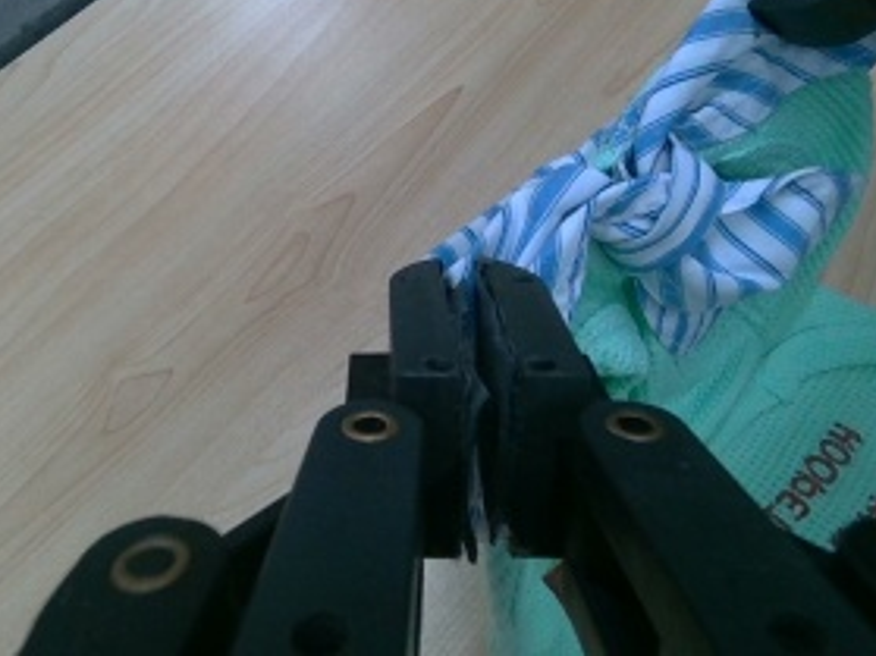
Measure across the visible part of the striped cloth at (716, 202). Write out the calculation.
Actual size ≈ 3.9 cm
Opposite edges: (630, 108), (785, 277)
Apparent size = √((785 − 630)² + (277 − 108)²) = 229 px
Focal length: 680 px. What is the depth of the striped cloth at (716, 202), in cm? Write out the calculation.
Depth = focal length × actual size ÷ apparent size = 680 × 3.9 ÷ 229 = 11.6 cm
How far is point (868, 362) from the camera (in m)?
0.22
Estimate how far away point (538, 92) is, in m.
0.30
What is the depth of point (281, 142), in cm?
29.5
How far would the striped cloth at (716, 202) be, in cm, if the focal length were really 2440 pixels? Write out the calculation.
Depth = focal length × actual size ÷ apparent size = 2440 × 3.9 ÷ 229 = 41.6 cm
